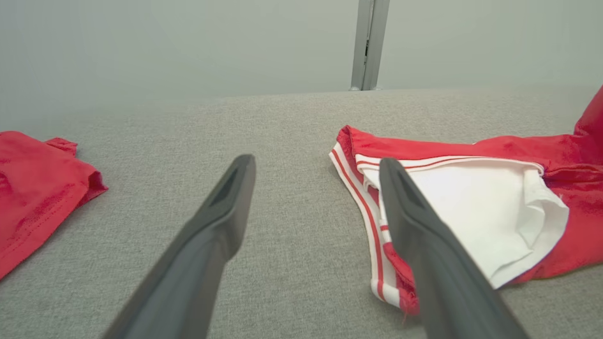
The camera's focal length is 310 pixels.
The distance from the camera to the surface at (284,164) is 31 centimetres.
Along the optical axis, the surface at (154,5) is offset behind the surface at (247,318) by 47 centimetres.
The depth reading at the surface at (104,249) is 23 centimetres.
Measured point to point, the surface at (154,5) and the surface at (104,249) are 64 centimetres apart.
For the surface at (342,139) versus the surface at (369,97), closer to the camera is the surface at (342,139).
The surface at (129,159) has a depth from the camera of 32 centimetres.
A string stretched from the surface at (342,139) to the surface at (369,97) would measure 20 centimetres.
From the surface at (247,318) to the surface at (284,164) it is 15 centimetres.
